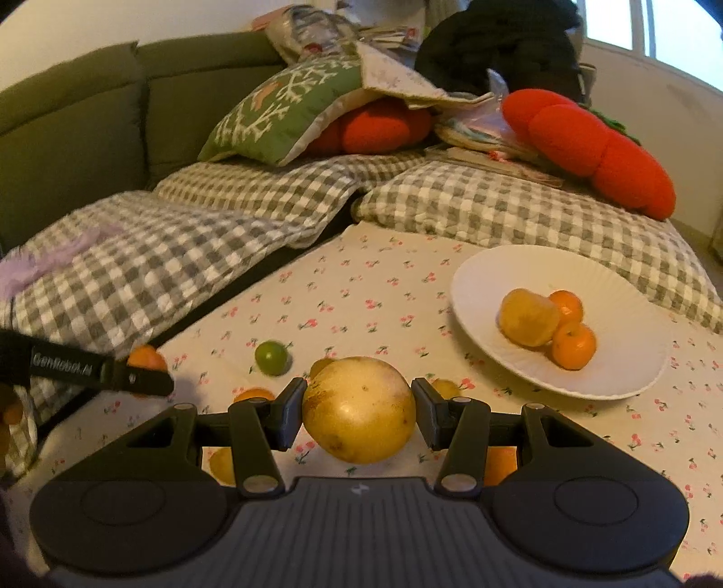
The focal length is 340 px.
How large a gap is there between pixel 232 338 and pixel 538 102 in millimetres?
564

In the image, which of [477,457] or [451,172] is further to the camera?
[451,172]

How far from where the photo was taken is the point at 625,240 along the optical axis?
323 millimetres

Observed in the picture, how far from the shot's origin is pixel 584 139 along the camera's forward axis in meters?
0.366

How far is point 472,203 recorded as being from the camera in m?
0.406

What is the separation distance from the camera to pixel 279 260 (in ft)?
1.341

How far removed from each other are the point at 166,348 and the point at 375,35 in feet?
4.676

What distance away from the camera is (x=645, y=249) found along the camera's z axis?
30.8 centimetres

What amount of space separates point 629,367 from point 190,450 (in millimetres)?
289

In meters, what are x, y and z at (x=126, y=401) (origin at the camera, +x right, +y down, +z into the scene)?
(-0.203, 0.082, 0.233)

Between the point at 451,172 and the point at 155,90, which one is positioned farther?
the point at 155,90

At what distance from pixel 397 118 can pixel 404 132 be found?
0.031 metres

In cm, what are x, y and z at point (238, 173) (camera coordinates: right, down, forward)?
(-22.7, -25.0, 56.9)

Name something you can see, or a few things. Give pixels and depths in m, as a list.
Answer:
- large yellow round fruit [359,410]: 0.116 m
- white paper plate [488,272]: 0.309 m

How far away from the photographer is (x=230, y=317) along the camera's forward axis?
0.324m

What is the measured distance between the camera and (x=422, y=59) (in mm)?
916

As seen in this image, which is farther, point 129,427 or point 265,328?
point 265,328

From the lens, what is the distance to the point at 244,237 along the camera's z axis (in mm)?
366
